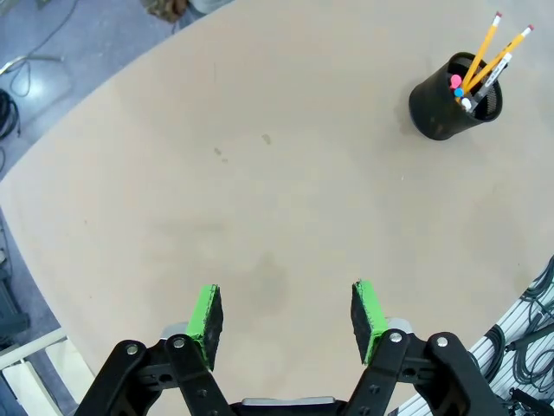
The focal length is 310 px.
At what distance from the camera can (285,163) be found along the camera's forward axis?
1.170ft

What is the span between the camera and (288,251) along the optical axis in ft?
1.168

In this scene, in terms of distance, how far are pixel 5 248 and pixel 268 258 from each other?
1568 millimetres

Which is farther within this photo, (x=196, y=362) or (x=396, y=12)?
(x=396, y=12)

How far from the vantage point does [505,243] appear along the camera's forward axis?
37.0 cm

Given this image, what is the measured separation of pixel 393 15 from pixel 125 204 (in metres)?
0.442

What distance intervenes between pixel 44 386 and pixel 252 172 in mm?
1182

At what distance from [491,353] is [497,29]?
24.74 inches

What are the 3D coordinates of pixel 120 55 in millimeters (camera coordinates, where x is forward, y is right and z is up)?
(1210, -725, 732)

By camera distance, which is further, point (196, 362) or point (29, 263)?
point (29, 263)

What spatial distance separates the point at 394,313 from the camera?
36.1 centimetres

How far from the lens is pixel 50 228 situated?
343mm

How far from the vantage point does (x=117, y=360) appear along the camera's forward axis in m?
0.087

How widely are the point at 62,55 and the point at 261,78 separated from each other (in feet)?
4.945

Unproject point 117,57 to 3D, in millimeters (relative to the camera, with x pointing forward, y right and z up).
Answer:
(1208, -742, 720)

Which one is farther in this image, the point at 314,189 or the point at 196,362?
the point at 314,189

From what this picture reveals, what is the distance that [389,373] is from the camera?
81 millimetres

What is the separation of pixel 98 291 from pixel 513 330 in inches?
30.46

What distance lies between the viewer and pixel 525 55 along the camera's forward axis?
1.235ft

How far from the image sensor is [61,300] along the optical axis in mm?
343

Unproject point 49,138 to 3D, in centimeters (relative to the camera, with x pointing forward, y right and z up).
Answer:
(34.2, -31.0, 10.1)
